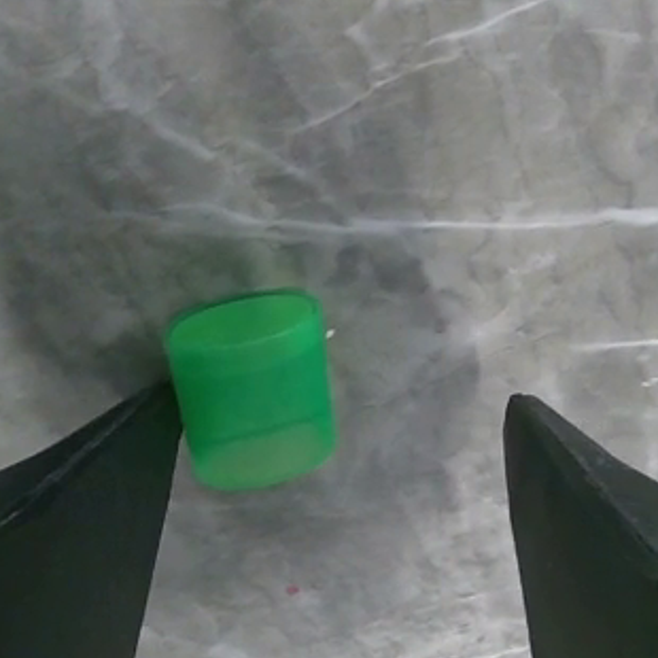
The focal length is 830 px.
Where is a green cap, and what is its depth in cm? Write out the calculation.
Location: (249, 355)
Edges: (181, 405), (327, 376)
Size in pixels = sqrt((327 - 181)^2 + (405 - 376)^2) = 149 px
Real size: about 2.6 cm
Depth = focal length * real size / size in pixels = 830 * 2.6 / 149 = 14.5 cm
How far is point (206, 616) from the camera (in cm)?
18.8
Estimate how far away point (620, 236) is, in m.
0.158
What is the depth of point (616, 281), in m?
0.164
